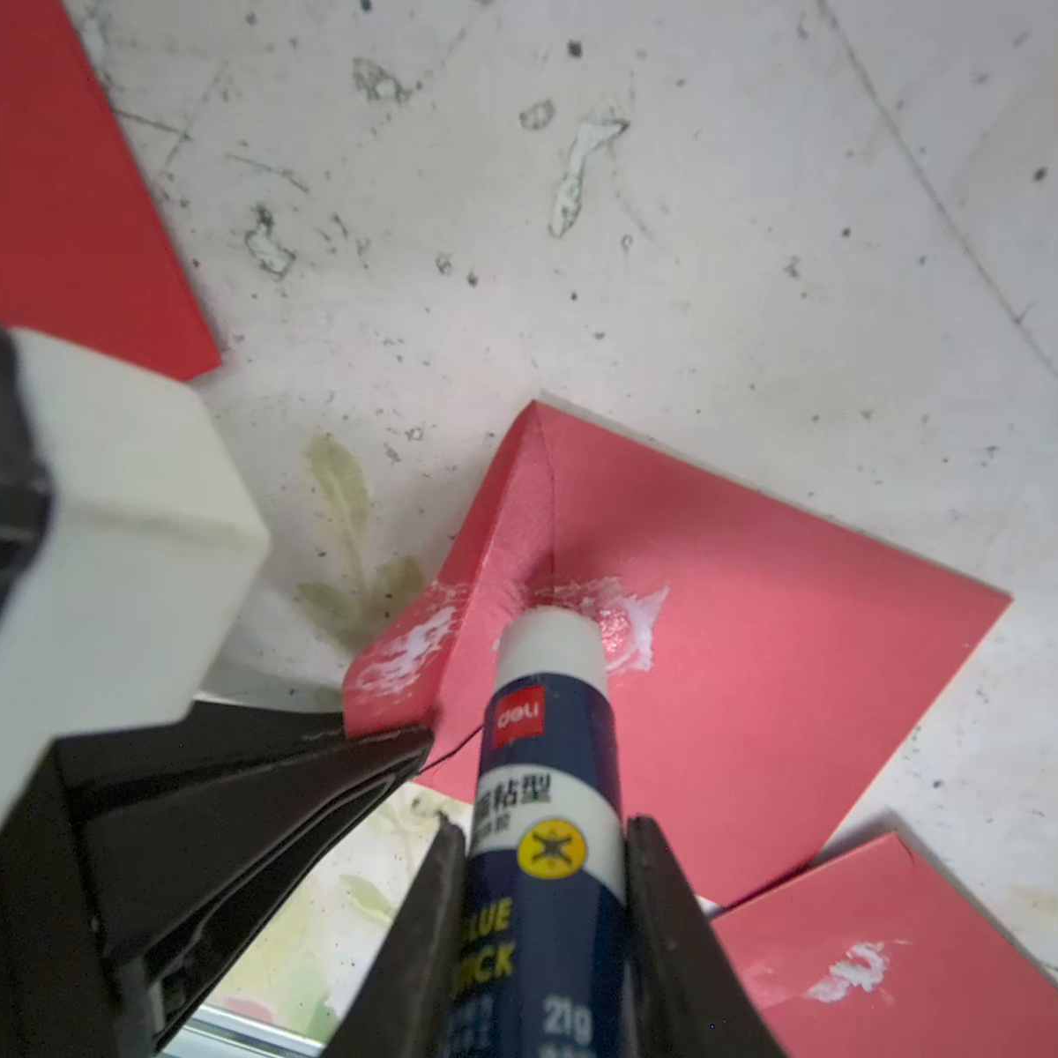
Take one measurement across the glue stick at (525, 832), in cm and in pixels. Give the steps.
True size ~ 2.3 cm
Edge pixels: (471, 832), (623, 832)
Size in the image = 623 - 471 = 152 px
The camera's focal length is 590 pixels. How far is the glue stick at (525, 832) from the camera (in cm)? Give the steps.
Depth = focal length * true size / size in the image = 590 * 2.3 / 152 = 8.9 cm
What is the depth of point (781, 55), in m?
0.10
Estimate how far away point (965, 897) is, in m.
0.16
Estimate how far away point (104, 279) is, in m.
0.13
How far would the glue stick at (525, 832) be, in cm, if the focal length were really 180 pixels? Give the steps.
Depth = focal length * true size / size in the image = 180 * 2.3 / 152 = 2.7 cm
